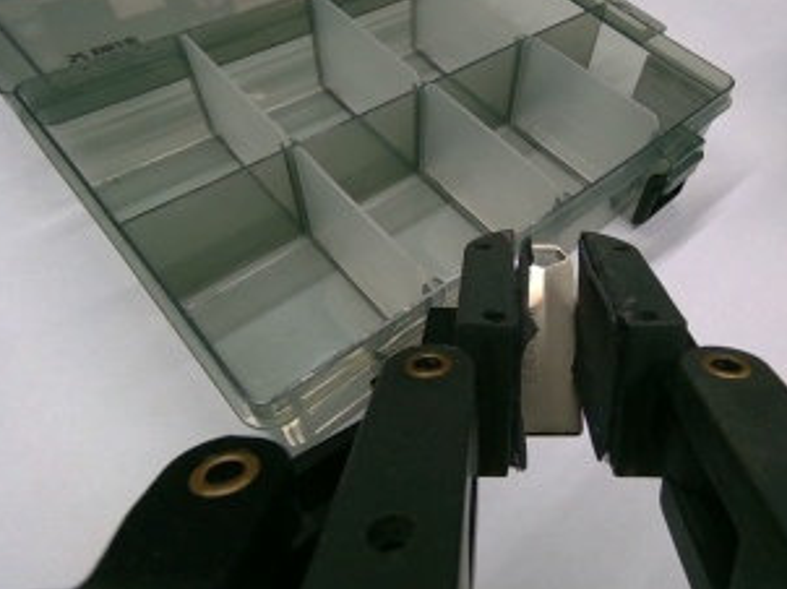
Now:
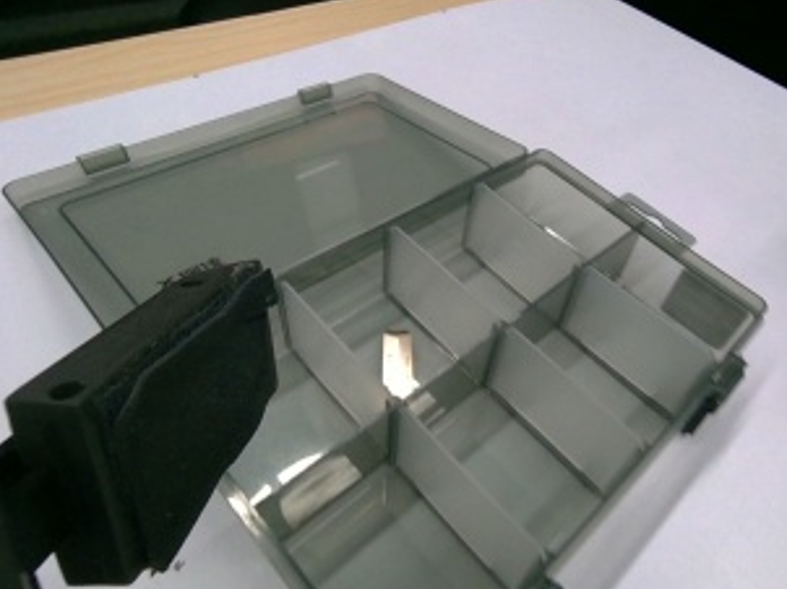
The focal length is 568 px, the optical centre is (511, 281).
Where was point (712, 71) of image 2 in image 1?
out of view
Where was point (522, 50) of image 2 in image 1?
out of view
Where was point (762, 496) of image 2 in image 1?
[717, 288]
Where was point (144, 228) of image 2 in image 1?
[67, 18]
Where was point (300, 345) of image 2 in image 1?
[223, 126]
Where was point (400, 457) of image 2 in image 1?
[311, 222]
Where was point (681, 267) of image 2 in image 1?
[646, 53]
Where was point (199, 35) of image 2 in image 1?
out of view
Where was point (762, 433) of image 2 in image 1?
[726, 232]
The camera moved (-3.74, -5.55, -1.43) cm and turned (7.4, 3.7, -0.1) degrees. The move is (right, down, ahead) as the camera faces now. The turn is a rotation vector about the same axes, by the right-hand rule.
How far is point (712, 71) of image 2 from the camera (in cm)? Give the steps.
Same point in image 1: out of view, so can't triangulate
Estimated depth: about 48.3 cm
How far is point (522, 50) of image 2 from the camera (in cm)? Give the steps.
Same point in image 1: out of view, so can't triangulate
Estimated depth: about 43.8 cm
